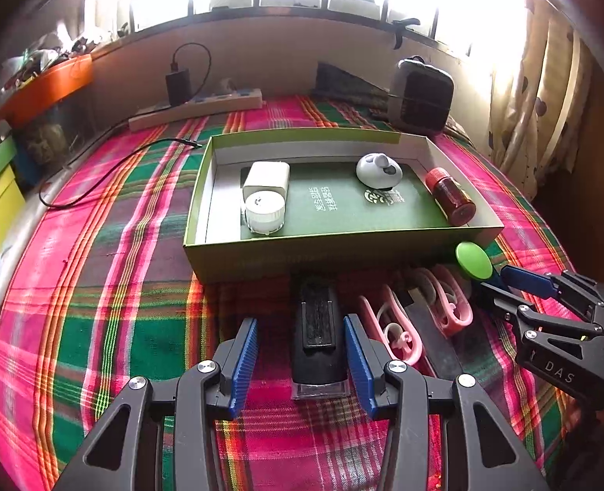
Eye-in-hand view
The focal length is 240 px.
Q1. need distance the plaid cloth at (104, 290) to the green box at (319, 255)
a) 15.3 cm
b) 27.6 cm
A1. a) 15.3 cm

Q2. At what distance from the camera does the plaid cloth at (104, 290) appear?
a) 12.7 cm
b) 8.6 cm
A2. a) 12.7 cm

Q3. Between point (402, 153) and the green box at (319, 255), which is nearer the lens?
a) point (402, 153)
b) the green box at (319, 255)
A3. b) the green box at (319, 255)

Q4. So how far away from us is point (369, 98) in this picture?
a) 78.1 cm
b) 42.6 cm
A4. b) 42.6 cm

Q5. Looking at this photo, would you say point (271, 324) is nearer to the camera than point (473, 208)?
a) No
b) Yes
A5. b) Yes

